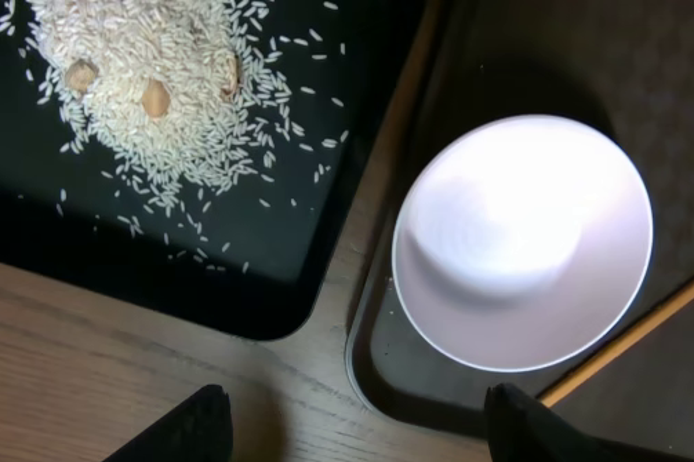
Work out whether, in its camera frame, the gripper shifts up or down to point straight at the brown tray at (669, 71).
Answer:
up
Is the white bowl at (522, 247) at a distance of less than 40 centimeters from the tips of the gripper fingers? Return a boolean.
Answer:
true
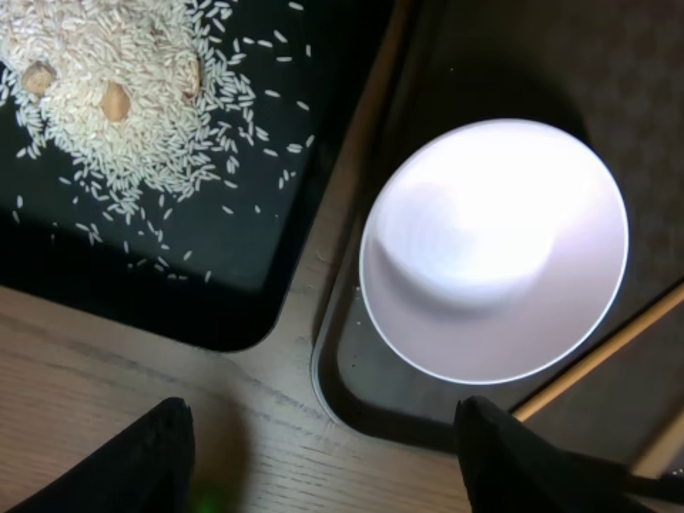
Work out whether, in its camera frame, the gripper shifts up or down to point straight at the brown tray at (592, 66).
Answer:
up
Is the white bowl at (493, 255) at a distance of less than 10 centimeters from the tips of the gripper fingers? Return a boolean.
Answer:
false
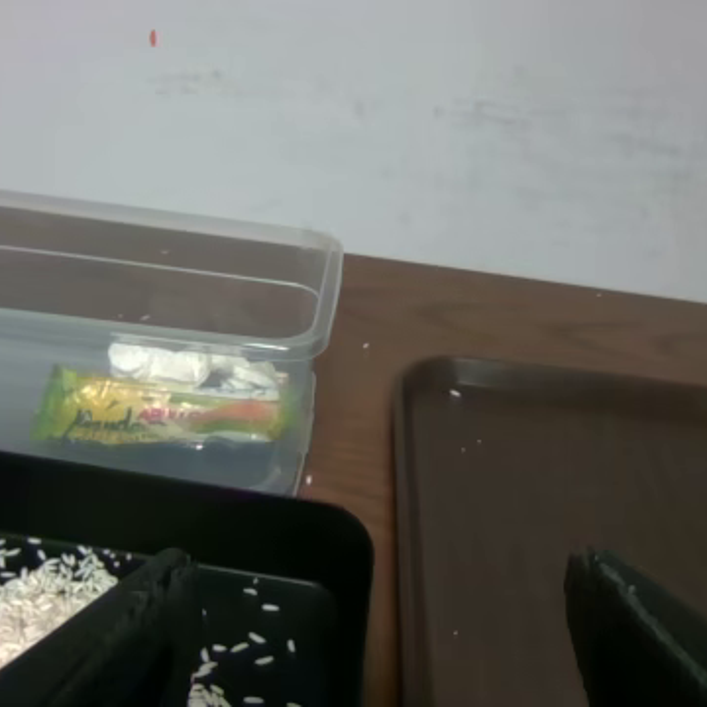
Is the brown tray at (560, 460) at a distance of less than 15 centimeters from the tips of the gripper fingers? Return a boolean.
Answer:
false
